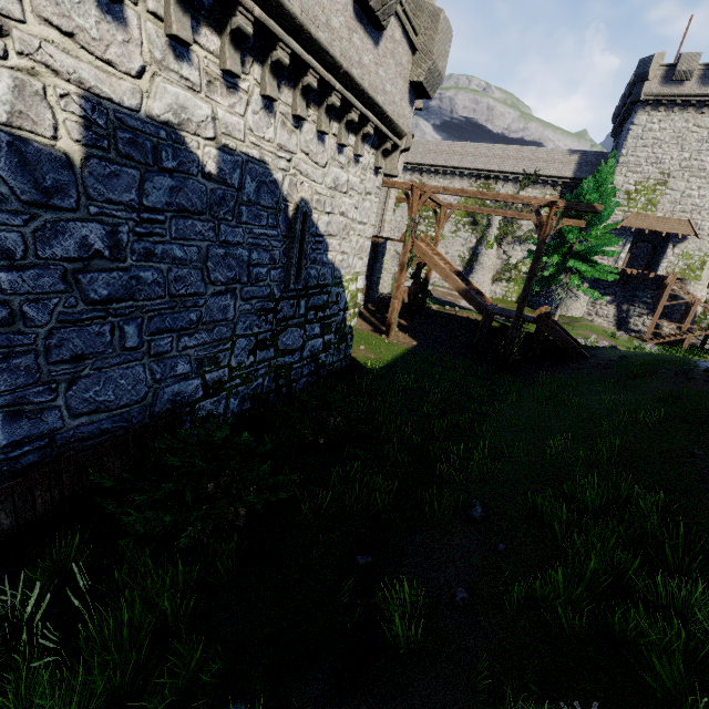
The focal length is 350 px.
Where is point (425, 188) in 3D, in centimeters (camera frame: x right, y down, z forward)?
(347, -804, 1720)

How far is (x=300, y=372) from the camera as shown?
11.3 meters

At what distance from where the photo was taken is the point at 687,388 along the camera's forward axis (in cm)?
1038

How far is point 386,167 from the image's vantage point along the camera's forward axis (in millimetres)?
12250

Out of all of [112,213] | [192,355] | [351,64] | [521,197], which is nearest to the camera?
[112,213]

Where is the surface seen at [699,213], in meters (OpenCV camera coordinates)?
(30.42, -12.45, 31.25)

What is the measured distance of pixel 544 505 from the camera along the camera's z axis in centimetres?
682

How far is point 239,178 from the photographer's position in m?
6.96

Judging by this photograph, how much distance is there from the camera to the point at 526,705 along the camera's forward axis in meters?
3.77

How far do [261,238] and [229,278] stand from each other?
125 cm

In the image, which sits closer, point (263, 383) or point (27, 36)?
point (27, 36)

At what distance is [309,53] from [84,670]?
10259 mm

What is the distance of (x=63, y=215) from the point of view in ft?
15.2

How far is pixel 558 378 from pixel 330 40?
14340 millimetres

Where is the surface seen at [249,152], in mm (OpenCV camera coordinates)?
(-2063, -3983, 6984)

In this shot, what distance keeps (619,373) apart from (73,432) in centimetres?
1727

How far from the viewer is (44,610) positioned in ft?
14.3

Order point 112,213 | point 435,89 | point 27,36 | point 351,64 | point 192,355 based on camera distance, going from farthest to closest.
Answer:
point 435,89 → point 351,64 → point 192,355 → point 112,213 → point 27,36

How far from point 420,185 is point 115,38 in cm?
1477

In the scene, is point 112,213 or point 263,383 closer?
point 112,213

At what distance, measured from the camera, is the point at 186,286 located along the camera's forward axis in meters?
6.60

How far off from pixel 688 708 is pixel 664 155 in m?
42.7
